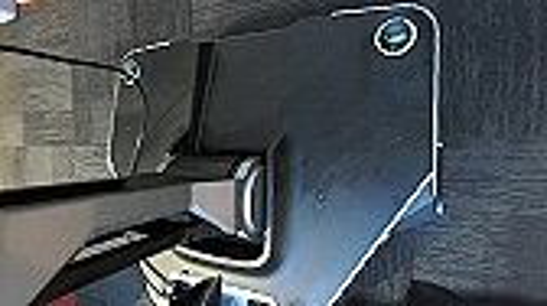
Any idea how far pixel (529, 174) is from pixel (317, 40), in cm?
52 cm
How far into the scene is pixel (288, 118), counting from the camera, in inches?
19 in
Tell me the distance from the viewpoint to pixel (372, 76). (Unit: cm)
43 cm
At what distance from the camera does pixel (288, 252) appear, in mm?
455 mm
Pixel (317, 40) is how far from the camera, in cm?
48 cm
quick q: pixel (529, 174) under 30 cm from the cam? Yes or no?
No
